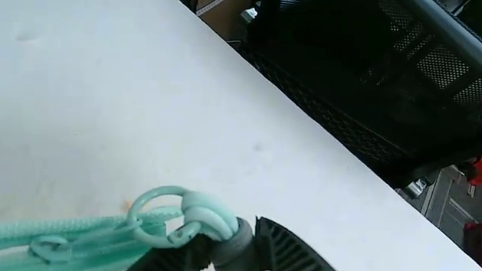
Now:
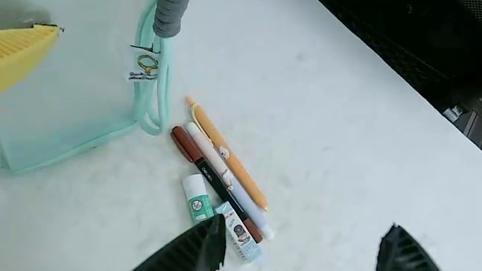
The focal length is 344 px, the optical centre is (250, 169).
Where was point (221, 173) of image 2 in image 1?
out of view
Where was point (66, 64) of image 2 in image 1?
out of view
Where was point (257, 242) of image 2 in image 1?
out of view
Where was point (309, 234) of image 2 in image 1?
out of view
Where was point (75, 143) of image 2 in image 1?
out of view
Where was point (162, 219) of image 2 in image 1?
out of view
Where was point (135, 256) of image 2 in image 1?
out of view
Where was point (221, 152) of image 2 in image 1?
hidden
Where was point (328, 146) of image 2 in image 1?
hidden
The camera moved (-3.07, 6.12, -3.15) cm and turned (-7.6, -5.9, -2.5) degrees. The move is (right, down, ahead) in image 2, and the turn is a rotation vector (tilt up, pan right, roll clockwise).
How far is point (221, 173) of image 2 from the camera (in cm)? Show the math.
Match in image 1: out of view, so can't triangulate
Depth ≈ 35.0 cm
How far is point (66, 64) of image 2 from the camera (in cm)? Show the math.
Match in image 1: out of view, so can't triangulate
Depth ≈ 33.5 cm
